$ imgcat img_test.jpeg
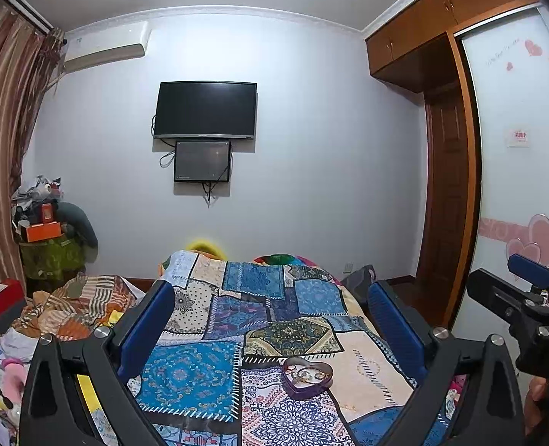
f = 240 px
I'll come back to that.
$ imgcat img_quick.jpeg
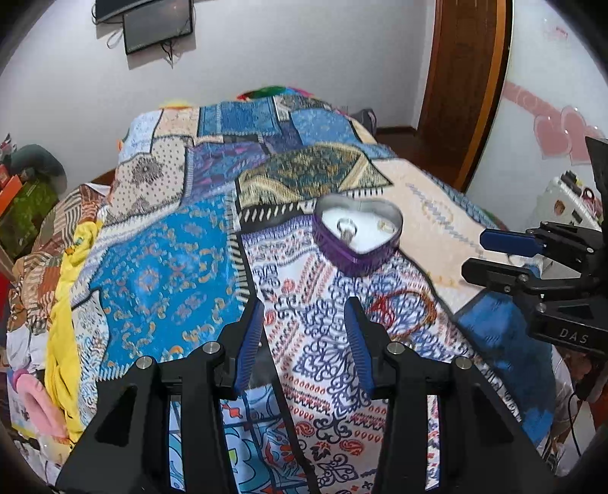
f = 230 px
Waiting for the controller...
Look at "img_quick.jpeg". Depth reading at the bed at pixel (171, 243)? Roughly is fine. 0.3 meters, roughly.
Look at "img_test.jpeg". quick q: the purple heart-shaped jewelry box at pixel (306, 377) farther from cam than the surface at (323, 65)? No
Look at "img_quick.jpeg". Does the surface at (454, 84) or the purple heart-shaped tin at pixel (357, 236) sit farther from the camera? The surface at (454, 84) sits farther back.
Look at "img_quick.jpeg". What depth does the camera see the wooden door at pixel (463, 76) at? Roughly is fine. Depth: 1.1 meters.
